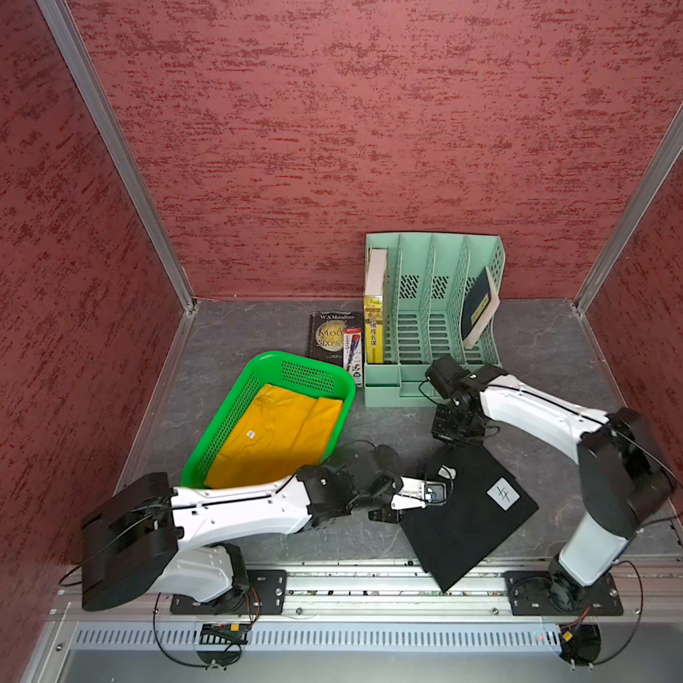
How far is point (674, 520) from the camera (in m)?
0.892
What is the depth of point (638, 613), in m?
0.731
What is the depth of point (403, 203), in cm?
101.4
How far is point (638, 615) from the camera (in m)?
0.719
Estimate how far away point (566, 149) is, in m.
0.913
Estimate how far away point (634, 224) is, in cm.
103.4
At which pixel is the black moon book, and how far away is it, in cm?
(326, 327), 114.0 cm
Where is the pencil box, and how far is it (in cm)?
(353, 338), 109.3 cm
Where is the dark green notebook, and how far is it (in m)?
(478, 305), 1.042 m
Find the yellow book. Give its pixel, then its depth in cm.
(374, 293), 87.1 cm
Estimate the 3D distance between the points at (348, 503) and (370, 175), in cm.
71.5
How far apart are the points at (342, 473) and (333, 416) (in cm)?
28.5
